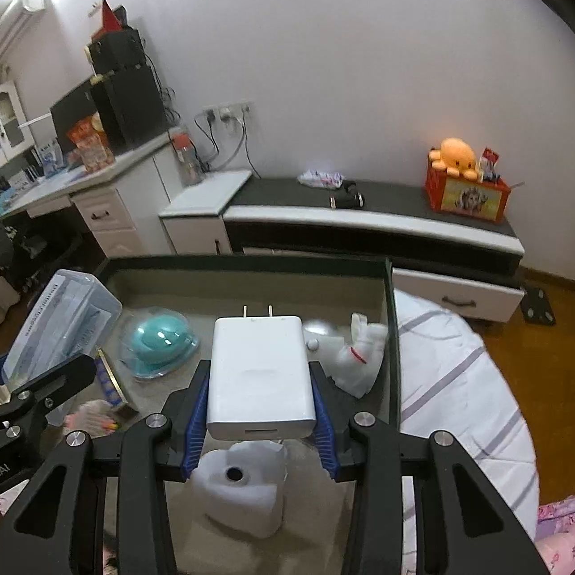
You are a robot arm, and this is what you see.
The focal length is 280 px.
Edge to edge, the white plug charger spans 1.5 in.
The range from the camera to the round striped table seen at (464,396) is 6.1 in.
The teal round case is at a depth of 8.3 in.
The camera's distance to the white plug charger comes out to 4.0 in.
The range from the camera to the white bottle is 4.2 in.
